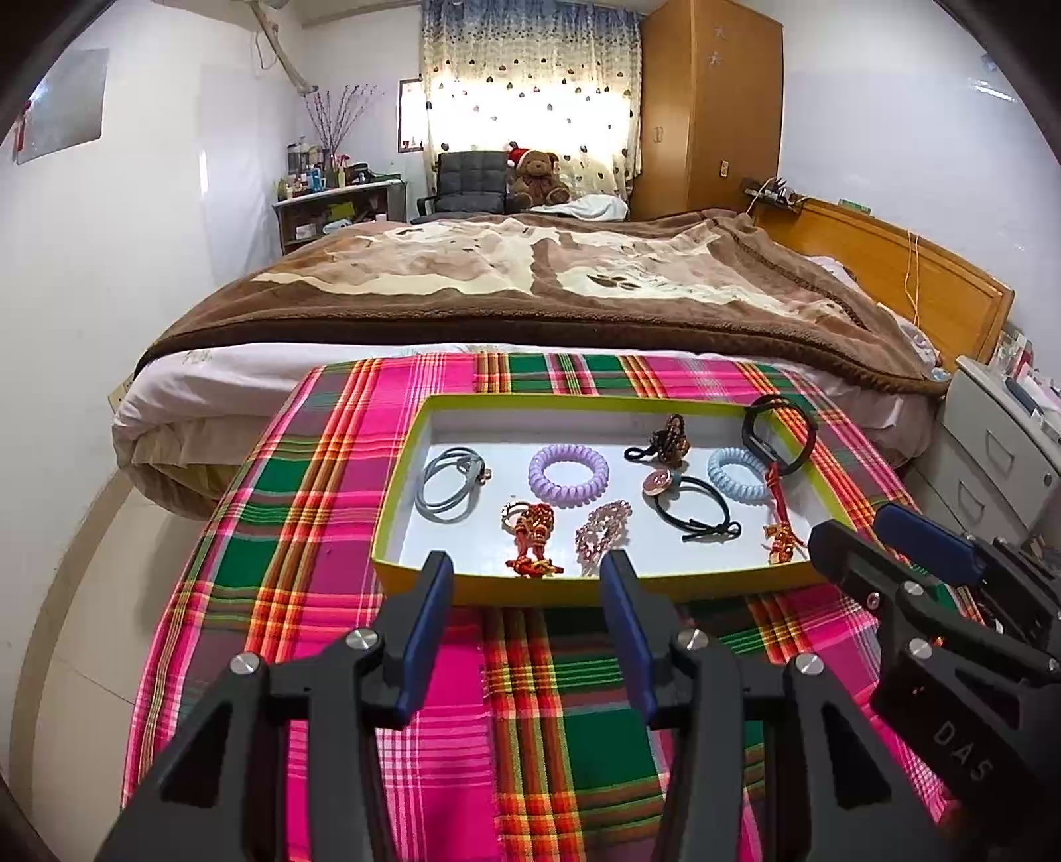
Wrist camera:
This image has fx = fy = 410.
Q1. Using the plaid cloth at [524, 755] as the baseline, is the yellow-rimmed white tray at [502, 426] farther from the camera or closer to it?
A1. Farther

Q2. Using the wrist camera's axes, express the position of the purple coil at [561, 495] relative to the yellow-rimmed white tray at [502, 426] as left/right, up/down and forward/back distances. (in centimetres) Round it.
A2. 4 centimetres right / 5 centimetres down / 5 centimetres back

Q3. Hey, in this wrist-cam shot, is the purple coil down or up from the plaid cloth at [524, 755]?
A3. Up

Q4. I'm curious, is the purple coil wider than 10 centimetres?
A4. No

